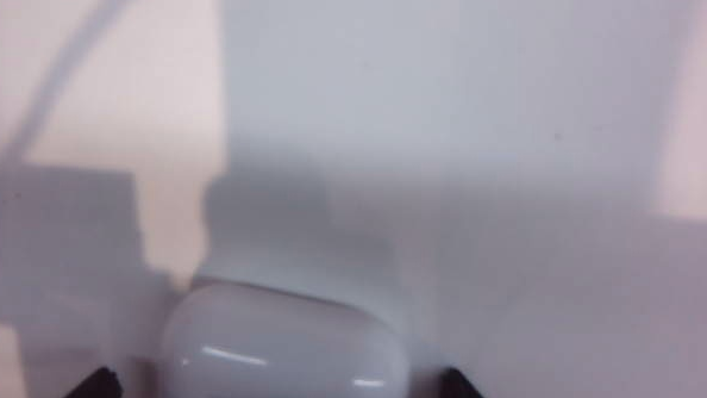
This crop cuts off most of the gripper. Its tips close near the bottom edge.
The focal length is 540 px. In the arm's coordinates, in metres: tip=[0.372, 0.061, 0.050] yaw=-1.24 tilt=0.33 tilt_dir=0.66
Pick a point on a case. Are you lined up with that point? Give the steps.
Case: pixel (285, 384)
Going straight down, the gripper lands at: (282, 390)
Offset right in the image: about 0.002 m
Offset up in the image: about 0.006 m
Image right, in the arm's axes = (cos(yaw), sin(yaw)) = (cos(-1.24), sin(-1.24)) = (0.325, -0.946)
Image up, in the arm's axes = (-sin(yaw), cos(yaw)) = (0.946, 0.325)
Move = offset right * image right + offset up * image up = 0.002 * (0.325, -0.946) + 0.006 * (0.946, 0.325) = (0.006, 0.000) m
Target = tip + move = (0.372, 0.061) + (0.006, 0.000) = (0.378, 0.061) m
Length of the move = sqrt(0.006^2 + 0.000^2) = 0.006 m
Lined up (within 0.02 m)? 0.006 < 0.02, so yes
